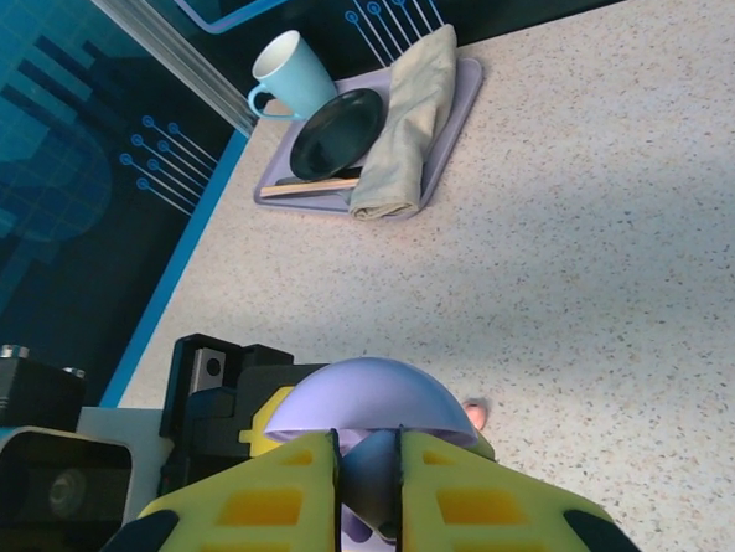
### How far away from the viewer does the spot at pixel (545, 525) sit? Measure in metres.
approx. 0.059 metres

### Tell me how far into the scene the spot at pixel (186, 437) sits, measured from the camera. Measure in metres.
approx. 0.148 metres

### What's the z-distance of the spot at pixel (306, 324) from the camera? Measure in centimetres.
approx. 53.3 centimetres

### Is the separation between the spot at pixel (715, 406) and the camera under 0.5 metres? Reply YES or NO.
YES

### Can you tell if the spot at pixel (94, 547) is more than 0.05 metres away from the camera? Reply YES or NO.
YES

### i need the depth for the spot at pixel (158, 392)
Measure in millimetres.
approx. 634 millimetres

